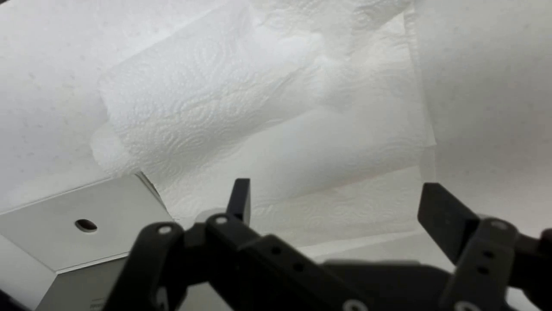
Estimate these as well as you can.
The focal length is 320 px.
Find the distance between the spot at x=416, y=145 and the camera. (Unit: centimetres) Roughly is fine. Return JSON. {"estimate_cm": 28}
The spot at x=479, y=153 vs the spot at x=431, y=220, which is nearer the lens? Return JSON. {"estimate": "spot at x=431, y=220"}
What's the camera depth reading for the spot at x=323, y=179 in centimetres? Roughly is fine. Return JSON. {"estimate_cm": 30}
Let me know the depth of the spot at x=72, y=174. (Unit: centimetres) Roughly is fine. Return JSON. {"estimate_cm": 31}
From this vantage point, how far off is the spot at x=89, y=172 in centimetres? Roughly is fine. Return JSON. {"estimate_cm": 30}
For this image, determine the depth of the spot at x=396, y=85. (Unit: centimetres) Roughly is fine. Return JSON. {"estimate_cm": 25}
